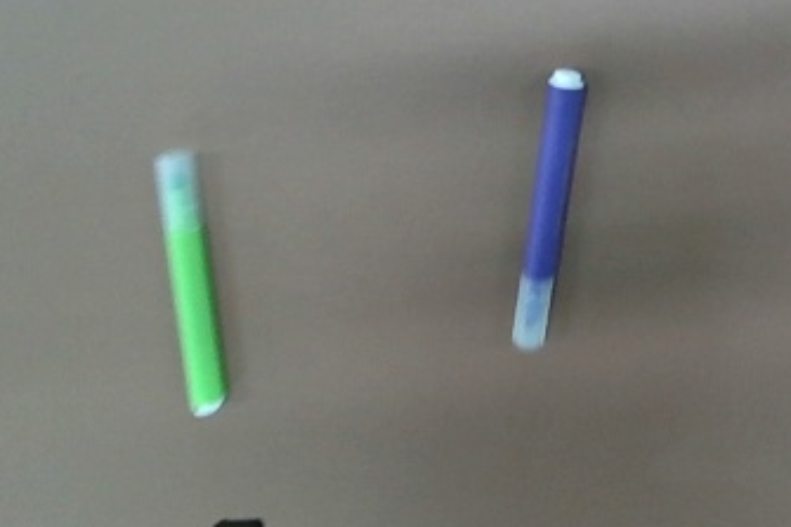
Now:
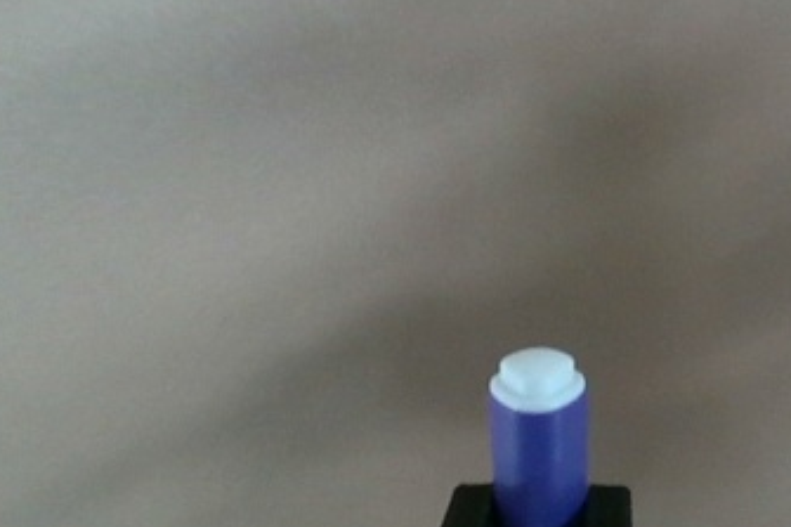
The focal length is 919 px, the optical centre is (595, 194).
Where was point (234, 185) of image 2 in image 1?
out of view
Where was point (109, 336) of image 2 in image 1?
[419, 19]
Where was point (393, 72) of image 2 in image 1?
out of view
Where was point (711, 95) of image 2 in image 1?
[745, 7]
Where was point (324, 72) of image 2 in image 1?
out of view
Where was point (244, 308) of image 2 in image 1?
[486, 29]
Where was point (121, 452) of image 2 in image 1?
[398, 80]
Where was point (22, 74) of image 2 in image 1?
out of view
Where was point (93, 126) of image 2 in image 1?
out of view
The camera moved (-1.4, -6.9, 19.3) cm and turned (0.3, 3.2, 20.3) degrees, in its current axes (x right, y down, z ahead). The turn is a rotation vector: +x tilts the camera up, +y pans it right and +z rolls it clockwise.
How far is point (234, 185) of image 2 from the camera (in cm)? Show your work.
Match in image 1: out of view, so can't triangulate
Depth by eye ≈ 18.9 cm
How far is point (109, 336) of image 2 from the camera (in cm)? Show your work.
Match in image 1: (419, 19)
Lens distortion: small
With the camera's turn undone = (419, 19) rotated by (-0.3, -3.2, -20.3) degrees = (316, 103)
Shift in y = 103 − 336 = -233 px
Pixels from centre = 103 − 194 = -91 px
Depth = (focal length × move down − pixels from centre × move ahead) ÷ shift = (919 × (-6.9) − (-91) × 19.3) ÷ (-233) = (-6341.1 − (-1756.3)) ÷ (-233) = -4584.8 ÷ (-233) = 19.7 cm
